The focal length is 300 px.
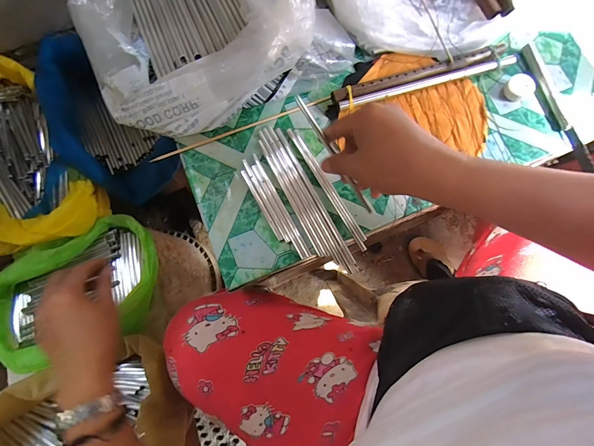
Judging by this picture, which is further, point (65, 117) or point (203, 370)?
point (65, 117)

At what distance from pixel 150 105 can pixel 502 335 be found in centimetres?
44.1

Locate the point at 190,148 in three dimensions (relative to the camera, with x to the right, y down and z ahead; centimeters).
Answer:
(-13.1, -9.1, 37.1)

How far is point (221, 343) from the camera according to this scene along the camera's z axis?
1.109 ft

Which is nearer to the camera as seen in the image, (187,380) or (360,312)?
(187,380)

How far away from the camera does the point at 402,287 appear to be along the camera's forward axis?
0.532m

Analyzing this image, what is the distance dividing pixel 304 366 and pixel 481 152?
1.089 feet

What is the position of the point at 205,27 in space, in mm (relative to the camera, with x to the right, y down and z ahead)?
(-114, -244, 379)

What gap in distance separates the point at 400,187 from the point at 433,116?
18.8 centimetres

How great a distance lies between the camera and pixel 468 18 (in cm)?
37.7

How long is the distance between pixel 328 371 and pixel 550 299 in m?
0.256

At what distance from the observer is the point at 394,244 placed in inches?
36.72

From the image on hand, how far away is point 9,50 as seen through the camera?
48.9cm

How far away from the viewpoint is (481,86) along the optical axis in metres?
0.392

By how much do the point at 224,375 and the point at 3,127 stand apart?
0.529 m

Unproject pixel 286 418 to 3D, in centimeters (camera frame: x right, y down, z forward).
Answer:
(-1.2, 21.7, 33.7)

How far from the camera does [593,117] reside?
1.312ft

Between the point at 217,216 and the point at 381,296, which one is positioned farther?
the point at 381,296

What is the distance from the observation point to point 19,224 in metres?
0.432

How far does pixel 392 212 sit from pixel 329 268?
1.978 feet

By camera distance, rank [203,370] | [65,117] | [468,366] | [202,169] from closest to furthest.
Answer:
[468,366]
[203,370]
[202,169]
[65,117]

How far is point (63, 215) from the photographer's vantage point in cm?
43.7

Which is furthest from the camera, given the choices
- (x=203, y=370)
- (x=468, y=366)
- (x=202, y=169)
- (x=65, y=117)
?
(x=65, y=117)
